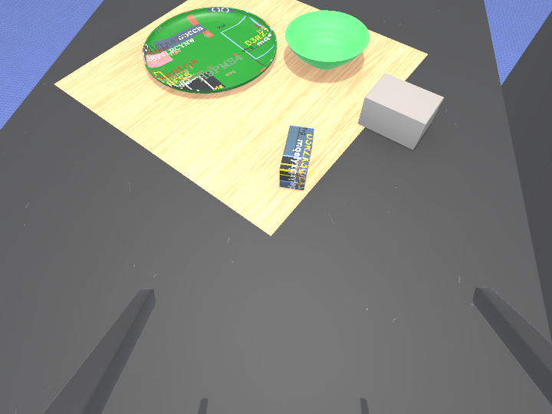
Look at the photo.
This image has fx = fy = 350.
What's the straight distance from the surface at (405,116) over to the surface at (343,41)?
approx. 0.178 m
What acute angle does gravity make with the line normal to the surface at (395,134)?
approx. 90 deg
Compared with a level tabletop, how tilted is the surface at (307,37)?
approx. 45 deg
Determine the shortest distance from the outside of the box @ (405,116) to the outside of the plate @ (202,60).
approx. 0.139 m
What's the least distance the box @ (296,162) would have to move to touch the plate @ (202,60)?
approx. 0.104 m
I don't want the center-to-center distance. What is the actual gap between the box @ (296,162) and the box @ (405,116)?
approx. 0.066 m
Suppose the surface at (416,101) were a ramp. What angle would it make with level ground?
approx. 0 deg
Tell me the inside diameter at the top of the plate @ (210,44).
approx. 0.177 m
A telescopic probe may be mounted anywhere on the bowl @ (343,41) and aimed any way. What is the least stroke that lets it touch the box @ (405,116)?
approx. 0.049 m
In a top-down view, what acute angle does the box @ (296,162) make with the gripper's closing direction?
approx. 79 deg
